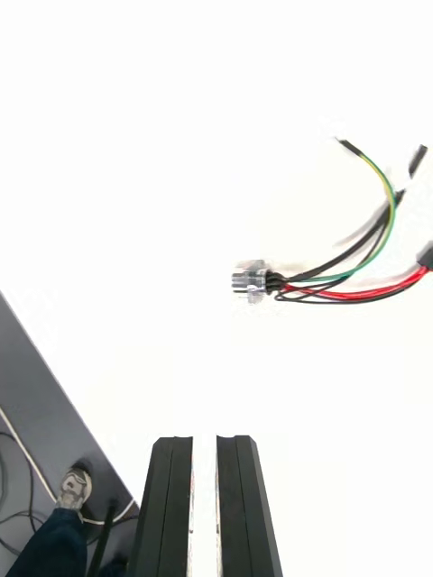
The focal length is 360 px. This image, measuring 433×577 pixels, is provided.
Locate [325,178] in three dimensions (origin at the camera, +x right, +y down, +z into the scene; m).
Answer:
(0.091, -0.089, 0.289)

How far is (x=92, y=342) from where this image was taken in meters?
0.355

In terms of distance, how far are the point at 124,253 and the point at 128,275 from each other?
0.068 ft

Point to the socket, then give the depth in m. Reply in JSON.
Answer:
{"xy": [251, 280], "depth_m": 0.292}

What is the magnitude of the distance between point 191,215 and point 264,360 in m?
0.145

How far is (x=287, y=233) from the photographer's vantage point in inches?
11.80

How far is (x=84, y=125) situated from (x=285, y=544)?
439 millimetres

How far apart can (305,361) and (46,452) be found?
3.531ft

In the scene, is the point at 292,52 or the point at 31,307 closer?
the point at 292,52

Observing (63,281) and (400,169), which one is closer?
(400,169)

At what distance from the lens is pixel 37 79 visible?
33.9 centimetres

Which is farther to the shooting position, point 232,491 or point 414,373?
point 414,373

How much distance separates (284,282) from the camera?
0.288m

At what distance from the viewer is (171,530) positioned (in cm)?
8.0

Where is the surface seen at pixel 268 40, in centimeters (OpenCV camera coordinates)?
(4.5, -20.4, 28.8)

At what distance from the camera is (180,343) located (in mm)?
332

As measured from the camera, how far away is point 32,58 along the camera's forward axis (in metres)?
0.338

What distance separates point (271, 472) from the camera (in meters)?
0.325
